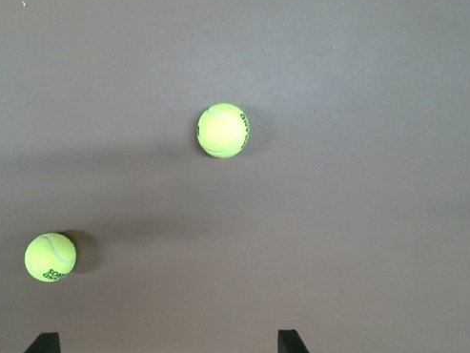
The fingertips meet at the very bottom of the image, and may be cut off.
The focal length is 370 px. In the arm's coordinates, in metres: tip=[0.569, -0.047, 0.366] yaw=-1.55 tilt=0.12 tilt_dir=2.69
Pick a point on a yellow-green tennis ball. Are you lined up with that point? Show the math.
Yellow-green tennis ball: pixel (224, 122)
Where the gripper would land: (197, 186)
Gap right in the picture ≈ 0.036 m
Gap up in the picture ≈ 0.089 m
Picture right, in the arm's axes = (cos(yaw), sin(yaw)) = (cos(-1.55), sin(-1.55)) = (0.021, -1.000)
Picture up, in the arm's axes = (-sin(yaw), cos(yaw)) = (1.000, 0.021)
Move = gap right * picture right + gap up * picture up = 0.036 * (0.021, -1.000) + 0.089 * (1.000, 0.021) = (0.090, -0.034) m
Target = tip + move = (0.569, -0.047) + (0.090, -0.034) = (0.659, -0.081) m
Distance to move = sqrt(0.090^2 + (-0.034)^2) = 0.096 m
Lined up (within 0.02 m)? 0.096 >= 0.02, so no
